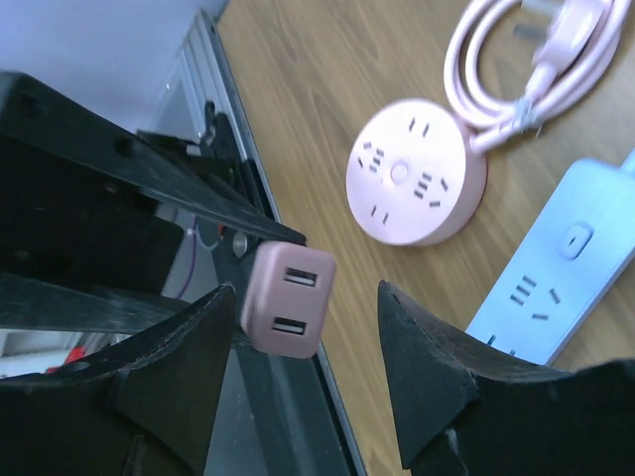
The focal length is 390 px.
1. Jaw opening for the plug near (x=292, y=278) (cm)?
Roughly 3.2cm
2. I want to know how far the plug near (x=292, y=278) is from the camera. Answer in cm.
Roughly 14.9cm
